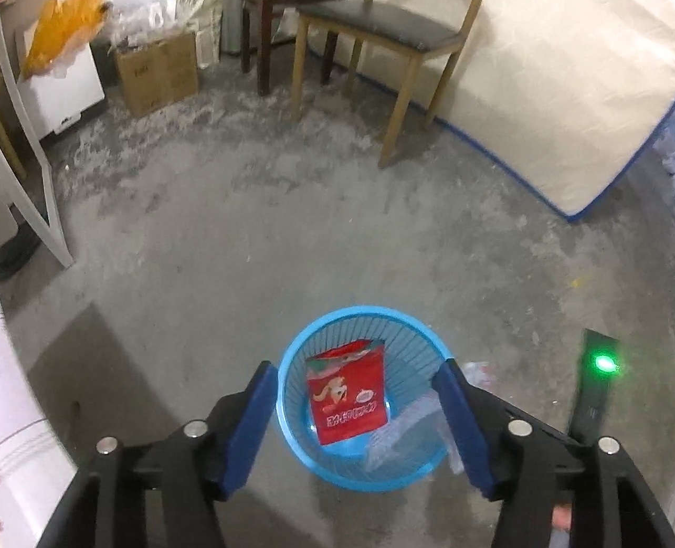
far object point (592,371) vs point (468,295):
point (468,295)
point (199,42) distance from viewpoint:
1.02 m
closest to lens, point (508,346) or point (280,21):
point (508,346)
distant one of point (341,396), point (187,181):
point (187,181)
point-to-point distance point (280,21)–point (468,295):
1.03 m
